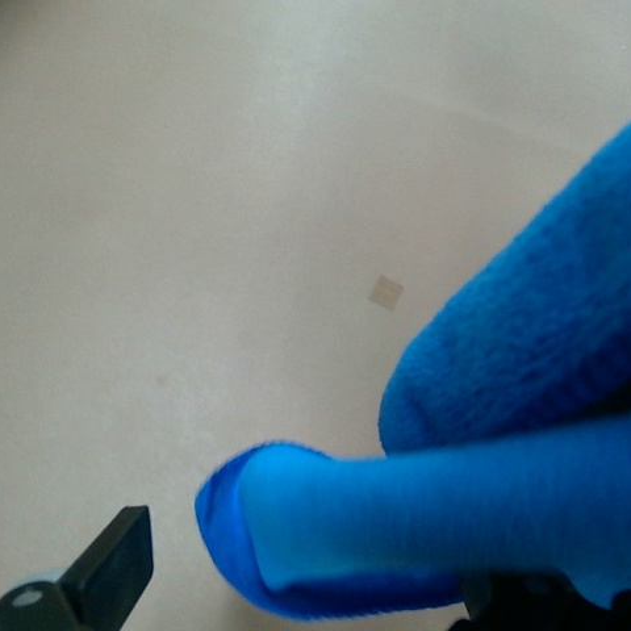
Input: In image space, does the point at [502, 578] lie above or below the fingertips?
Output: In the image, the point at [502, 578] is below the fingertips.
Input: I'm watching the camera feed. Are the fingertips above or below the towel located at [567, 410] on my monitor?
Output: In the image, the fingertips are below the towel located at [567, 410].
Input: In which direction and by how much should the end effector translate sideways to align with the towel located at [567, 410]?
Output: 57 millimetres to the right, roughly.
